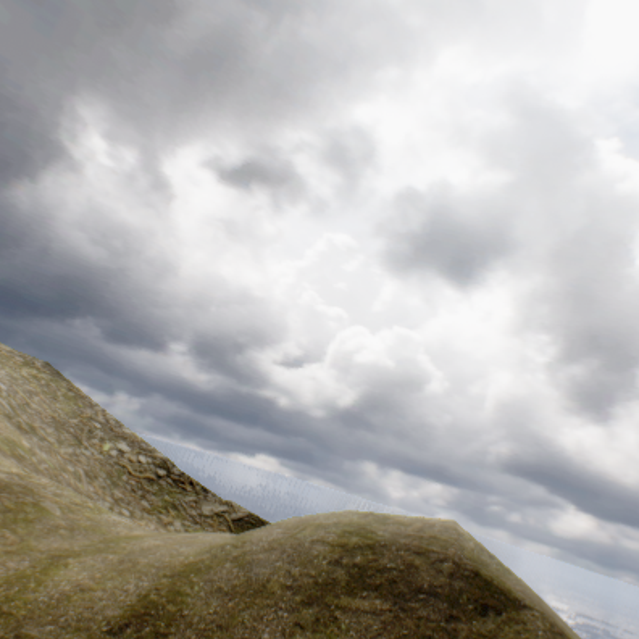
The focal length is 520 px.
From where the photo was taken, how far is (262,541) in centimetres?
1261

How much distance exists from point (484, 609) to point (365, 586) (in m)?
2.38

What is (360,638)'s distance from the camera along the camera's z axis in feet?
31.7

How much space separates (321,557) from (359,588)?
1.16m

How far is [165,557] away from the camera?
12.1m

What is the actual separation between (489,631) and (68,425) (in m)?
32.0

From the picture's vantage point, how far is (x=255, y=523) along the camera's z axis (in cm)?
3579

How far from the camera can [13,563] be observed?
11276 mm

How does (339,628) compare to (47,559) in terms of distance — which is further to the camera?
(47,559)

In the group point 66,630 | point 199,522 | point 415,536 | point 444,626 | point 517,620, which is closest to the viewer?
point 66,630

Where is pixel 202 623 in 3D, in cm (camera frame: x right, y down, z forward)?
(-222, 562, 965)

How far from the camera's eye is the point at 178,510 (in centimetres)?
3421

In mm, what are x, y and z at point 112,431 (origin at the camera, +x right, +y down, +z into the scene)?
(-15952, 8533, 38382)

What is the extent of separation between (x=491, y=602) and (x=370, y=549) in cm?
260

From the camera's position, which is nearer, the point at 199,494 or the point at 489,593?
the point at 489,593

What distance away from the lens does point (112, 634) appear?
910cm

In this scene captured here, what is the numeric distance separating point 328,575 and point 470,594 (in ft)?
9.52

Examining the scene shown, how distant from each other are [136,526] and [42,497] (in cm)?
316

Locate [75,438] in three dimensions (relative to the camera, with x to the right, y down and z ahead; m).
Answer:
(-16.57, 7.97, 33.68)

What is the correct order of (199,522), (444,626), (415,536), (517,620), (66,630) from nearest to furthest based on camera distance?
(66,630) → (444,626) → (517,620) → (415,536) → (199,522)

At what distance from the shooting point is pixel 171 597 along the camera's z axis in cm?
1020

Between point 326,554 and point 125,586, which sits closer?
point 125,586

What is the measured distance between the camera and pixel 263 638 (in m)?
9.44
